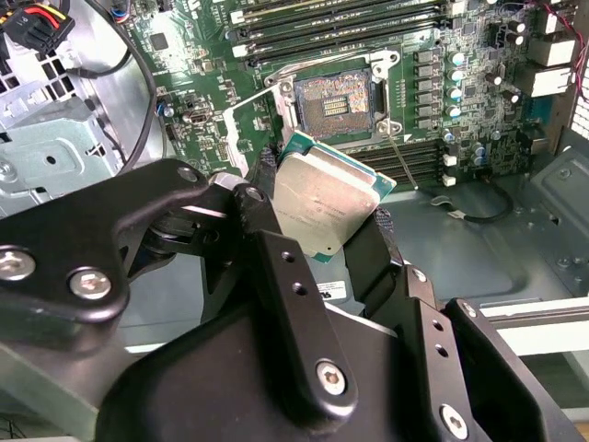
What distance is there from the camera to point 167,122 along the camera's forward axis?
0.999ft

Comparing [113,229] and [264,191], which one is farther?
[264,191]

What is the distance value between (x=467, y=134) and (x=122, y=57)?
286 mm

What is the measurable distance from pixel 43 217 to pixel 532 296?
25.5 cm

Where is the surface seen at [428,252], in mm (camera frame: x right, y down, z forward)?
(102, 25, 276)

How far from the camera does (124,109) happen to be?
31.3cm

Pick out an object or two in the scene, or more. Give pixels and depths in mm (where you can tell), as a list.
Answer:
- cpu [323,198]: 144 mm
- thin wire lever [401,158]

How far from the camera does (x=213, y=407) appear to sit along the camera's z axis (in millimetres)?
56

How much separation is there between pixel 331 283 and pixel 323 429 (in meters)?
0.208

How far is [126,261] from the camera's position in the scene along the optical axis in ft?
0.290

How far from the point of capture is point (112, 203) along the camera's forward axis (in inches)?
3.21

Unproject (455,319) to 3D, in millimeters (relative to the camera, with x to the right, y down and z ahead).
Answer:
(49, 31, 110)

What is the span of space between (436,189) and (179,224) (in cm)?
28.0

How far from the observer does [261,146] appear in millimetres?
315

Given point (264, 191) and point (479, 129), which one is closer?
point (264, 191)

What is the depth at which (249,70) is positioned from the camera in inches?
10.95

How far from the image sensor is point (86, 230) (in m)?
0.071

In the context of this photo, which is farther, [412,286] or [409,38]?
[409,38]
